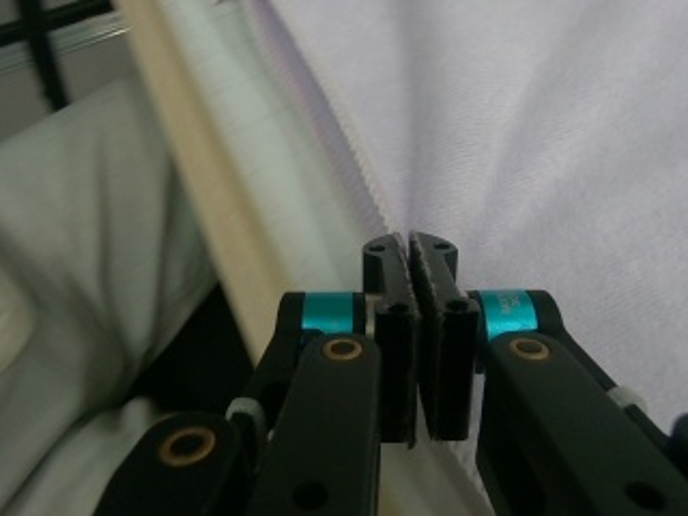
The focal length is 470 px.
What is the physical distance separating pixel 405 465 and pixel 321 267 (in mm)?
54

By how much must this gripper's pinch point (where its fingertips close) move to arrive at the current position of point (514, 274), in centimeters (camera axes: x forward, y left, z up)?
(1.5, -3.5, 0.2)

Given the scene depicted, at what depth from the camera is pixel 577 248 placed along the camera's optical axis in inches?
5.07

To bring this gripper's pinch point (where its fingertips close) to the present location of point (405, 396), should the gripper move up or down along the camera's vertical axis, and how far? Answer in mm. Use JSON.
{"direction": "down", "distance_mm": 18}

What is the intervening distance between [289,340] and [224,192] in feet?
0.28

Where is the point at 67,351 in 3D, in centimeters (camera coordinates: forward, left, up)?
(26.9, 15.7, -5.3)

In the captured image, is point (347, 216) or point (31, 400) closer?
point (347, 216)

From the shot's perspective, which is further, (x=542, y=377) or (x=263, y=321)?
(x=263, y=321)

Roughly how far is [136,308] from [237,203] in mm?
194

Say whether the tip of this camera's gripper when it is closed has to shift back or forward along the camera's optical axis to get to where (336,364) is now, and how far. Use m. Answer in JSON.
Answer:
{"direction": "back", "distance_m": 0.046}

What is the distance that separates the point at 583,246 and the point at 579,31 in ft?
0.28

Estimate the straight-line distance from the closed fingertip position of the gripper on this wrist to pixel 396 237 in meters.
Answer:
0.01

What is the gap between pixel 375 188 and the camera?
0.13 meters

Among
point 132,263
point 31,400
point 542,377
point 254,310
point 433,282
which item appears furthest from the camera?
point 132,263

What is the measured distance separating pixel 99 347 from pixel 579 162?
0.28 metres

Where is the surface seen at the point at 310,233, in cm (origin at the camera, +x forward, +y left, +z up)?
(13.1, 0.9, 0.7)

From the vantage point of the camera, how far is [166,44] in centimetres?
17.6

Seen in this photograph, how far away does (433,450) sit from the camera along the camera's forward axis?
0.303 ft

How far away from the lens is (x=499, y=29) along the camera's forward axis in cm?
16.4

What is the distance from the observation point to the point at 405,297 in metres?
0.08

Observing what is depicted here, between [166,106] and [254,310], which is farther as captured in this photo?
[166,106]

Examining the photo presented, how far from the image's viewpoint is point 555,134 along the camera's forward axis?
145 millimetres

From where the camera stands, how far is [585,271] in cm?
12.5

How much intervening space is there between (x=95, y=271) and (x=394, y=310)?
26.9 cm

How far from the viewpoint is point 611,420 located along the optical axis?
0.176 ft

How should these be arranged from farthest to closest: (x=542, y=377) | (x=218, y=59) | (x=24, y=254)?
(x=24, y=254) > (x=218, y=59) > (x=542, y=377)

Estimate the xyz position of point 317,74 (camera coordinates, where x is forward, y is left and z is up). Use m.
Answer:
(0.161, 0.009, 0.064)
